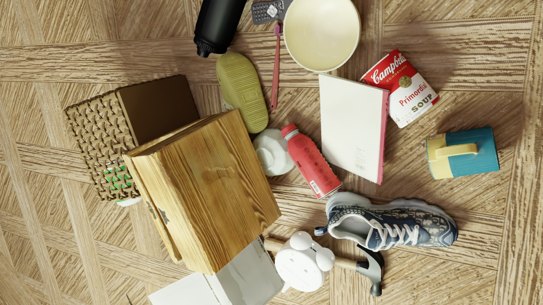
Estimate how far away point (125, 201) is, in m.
1.145
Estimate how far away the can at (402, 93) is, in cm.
70.5
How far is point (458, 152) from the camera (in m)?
0.635
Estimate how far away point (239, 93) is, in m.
0.850
